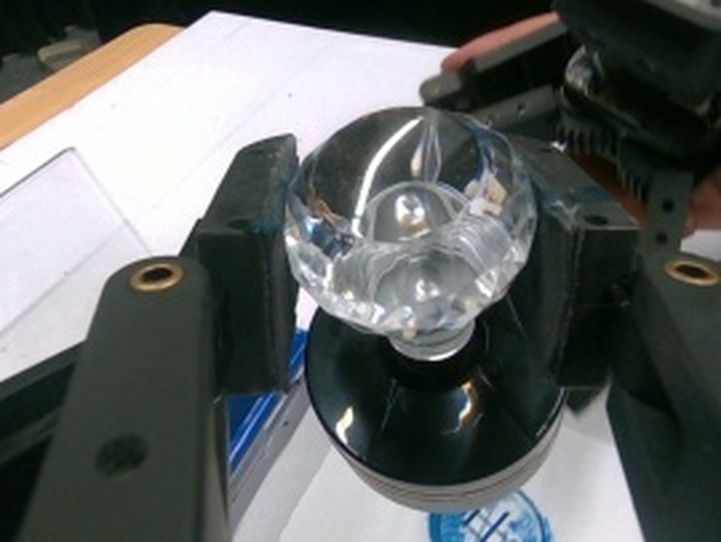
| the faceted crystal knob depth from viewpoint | 0.093 meters. |
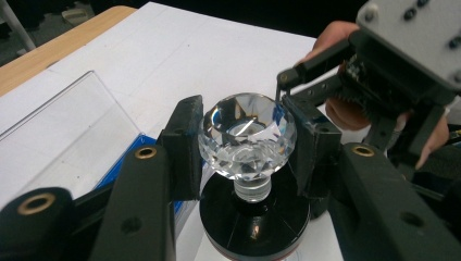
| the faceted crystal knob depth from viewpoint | 0.095 meters. |
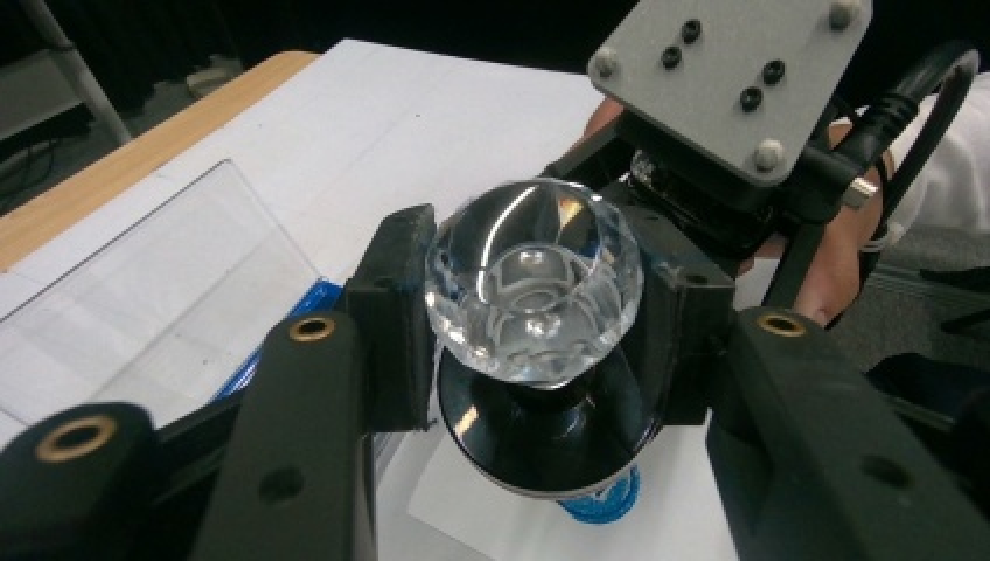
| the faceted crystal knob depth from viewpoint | 0.093 meters. |
